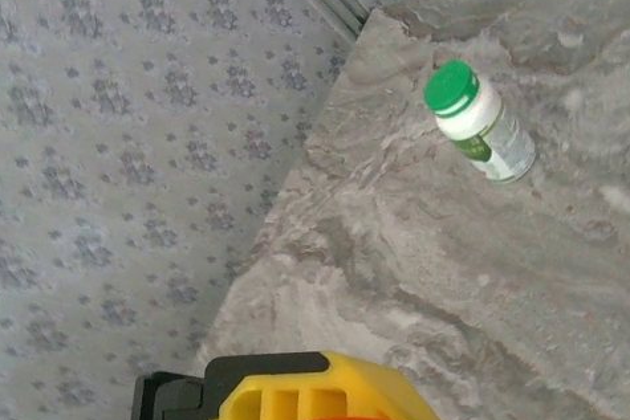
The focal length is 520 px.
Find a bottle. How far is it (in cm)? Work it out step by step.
Location: (471, 113)
Opposite edges: (456, 144), (501, 102)
Size in pixels = √((501 - 456)² + (144 - 102)²) = 62 px
Actual size ≈ 4.5 cm
Distance from the camera = focal length · actual size / size in pixels = 520 · 4.5 / 62 = 37.7 cm
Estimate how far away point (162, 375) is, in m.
0.17
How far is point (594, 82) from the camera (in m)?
0.42
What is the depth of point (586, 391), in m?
0.33
